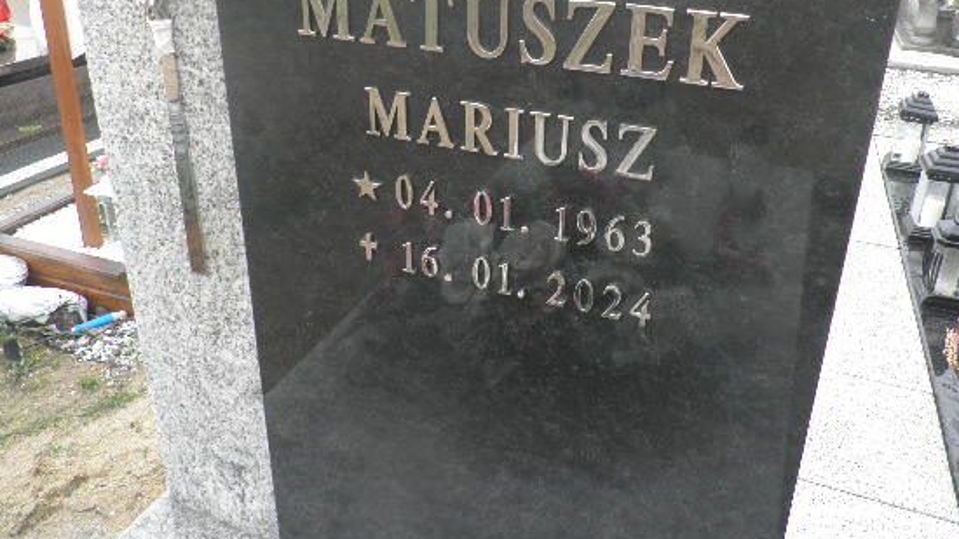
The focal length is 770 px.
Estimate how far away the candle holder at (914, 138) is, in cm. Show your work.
Edge pixels: (924, 91), (901, 174)
Actual size ≈ 35.9 cm
Size in pixels = √((924 - 901)² + (174 - 91)²) = 86 px
Distance = focal length · actual size / size in pixels = 770 · 35.9 / 86 = 321.4 cm
